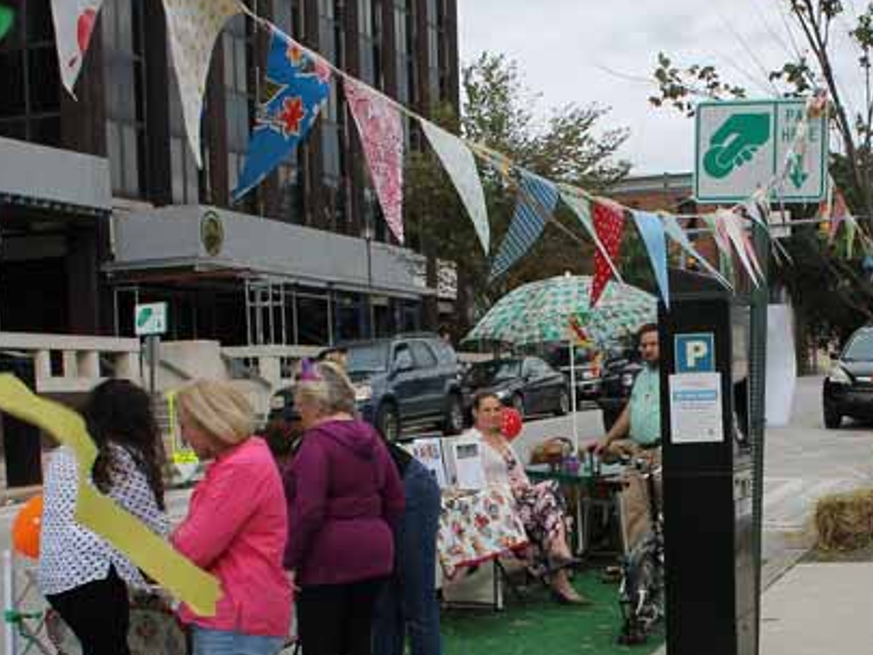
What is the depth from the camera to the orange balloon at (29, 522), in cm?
619.1
